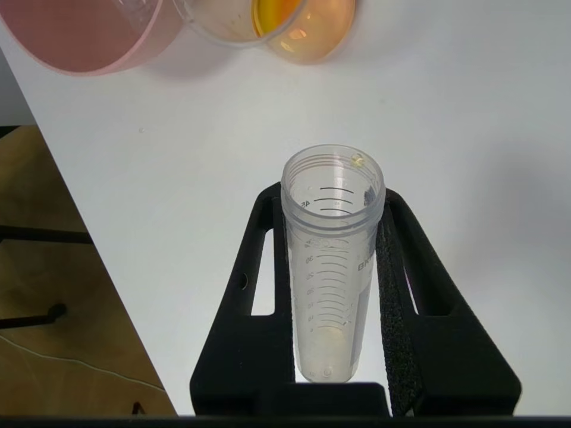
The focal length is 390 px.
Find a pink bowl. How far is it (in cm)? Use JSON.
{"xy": [84, 36], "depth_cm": 29.7}
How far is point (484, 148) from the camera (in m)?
0.261
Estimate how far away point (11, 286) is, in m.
1.598
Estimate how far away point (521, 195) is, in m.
0.260
